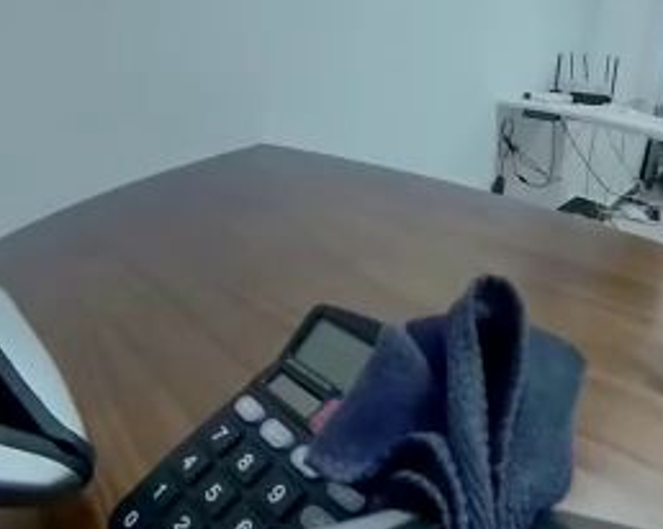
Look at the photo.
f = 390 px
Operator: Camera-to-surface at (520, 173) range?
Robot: The z-distance from the camera to the surface at (520, 173) is 1.43 m.
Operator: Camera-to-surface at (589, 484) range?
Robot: The z-distance from the camera to the surface at (589, 484) is 0.14 m.
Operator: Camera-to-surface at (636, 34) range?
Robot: The z-distance from the camera to the surface at (636, 34) is 1.42 m.
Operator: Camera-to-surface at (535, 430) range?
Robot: The z-distance from the camera to the surface at (535, 430) is 0.09 m.
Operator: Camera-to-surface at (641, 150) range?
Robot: The z-distance from the camera to the surface at (641, 150) is 2.16 m.
